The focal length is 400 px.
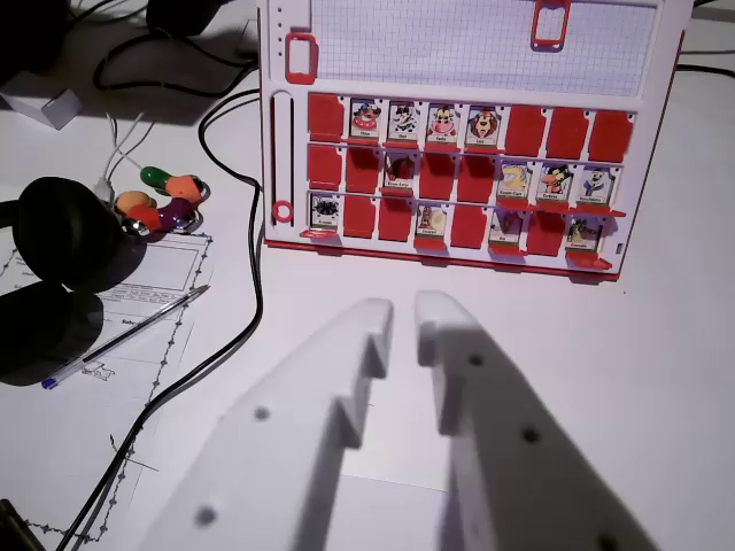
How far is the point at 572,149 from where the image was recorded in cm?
30.9

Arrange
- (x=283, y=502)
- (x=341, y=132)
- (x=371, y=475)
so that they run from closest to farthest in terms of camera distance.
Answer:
(x=283, y=502) → (x=371, y=475) → (x=341, y=132)

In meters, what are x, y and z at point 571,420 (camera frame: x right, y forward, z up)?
(0.148, 0.292, -0.117)

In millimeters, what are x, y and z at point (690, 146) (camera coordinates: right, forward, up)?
(326, 403, 116)

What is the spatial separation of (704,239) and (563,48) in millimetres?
220

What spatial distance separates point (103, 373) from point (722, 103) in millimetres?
658

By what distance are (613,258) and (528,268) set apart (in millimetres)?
66

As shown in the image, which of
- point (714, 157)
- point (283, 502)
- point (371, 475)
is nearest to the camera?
point (283, 502)

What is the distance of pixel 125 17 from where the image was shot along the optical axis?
527mm

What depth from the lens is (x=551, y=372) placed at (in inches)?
12.15

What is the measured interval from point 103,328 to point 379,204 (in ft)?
0.831

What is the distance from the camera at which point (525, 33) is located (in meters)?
0.287

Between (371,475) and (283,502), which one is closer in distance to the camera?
(283,502)

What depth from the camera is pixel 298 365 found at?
7.8 centimetres

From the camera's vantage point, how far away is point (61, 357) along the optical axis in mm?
323

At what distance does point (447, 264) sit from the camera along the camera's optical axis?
35.4 cm

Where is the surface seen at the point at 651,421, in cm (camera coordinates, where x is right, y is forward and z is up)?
(20.6, 29.0, -11.8)

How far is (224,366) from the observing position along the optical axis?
31.7 cm

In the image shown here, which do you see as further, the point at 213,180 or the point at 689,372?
the point at 213,180

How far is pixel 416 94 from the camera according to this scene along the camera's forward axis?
0.308 m

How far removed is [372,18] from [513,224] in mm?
194

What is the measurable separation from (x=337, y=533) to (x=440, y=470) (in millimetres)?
80
